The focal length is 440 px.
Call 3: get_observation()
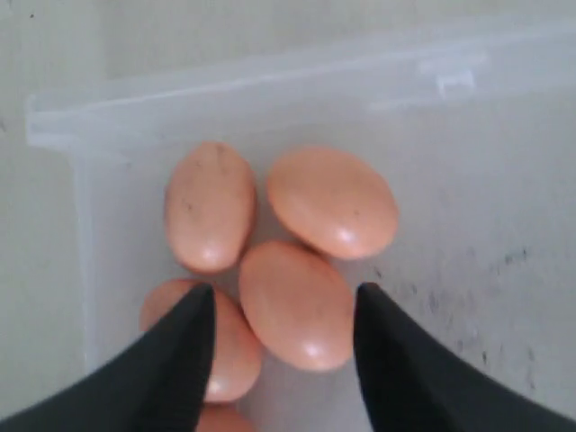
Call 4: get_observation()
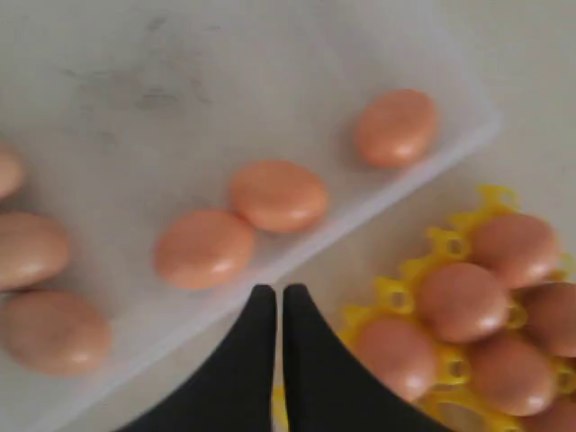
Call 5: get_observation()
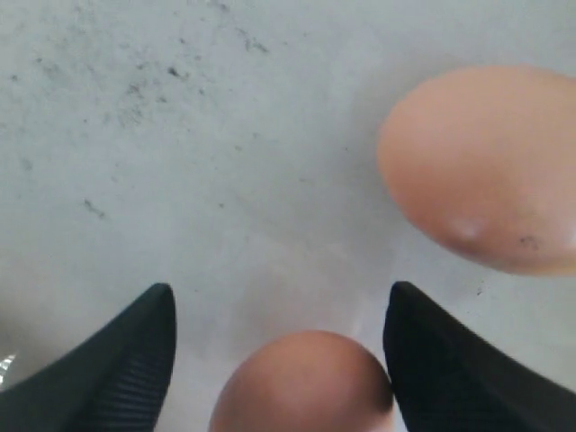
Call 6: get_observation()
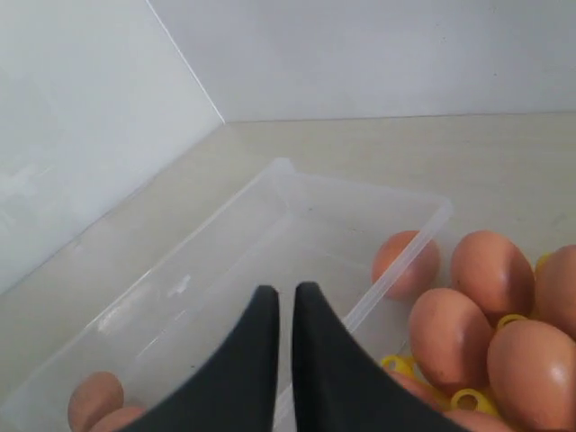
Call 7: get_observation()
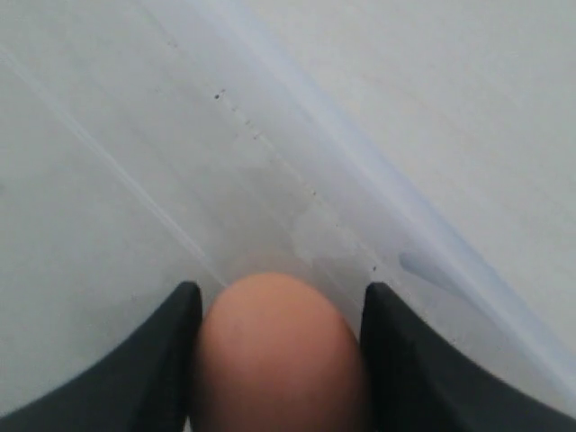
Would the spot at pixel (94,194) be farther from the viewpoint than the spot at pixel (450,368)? Yes.
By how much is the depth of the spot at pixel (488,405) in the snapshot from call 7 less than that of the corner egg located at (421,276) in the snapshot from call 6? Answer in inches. 10.1 inches.
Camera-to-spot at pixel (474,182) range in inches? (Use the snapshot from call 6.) 16.3 inches.
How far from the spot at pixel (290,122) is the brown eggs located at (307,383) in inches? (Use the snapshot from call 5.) 2.6 inches.
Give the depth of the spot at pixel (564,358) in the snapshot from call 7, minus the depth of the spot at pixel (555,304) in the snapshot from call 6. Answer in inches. -2.7 inches.
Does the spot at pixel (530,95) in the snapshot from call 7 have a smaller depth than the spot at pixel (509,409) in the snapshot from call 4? Yes.
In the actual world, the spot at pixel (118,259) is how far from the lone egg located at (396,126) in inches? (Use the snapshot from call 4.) 7.2 inches.
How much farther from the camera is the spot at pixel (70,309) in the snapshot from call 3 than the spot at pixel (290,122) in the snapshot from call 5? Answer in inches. 4.5 inches.
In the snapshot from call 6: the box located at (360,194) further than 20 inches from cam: No.
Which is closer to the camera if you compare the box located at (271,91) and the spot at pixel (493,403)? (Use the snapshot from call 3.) The spot at pixel (493,403).
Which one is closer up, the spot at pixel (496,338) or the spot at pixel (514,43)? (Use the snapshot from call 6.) The spot at pixel (496,338).
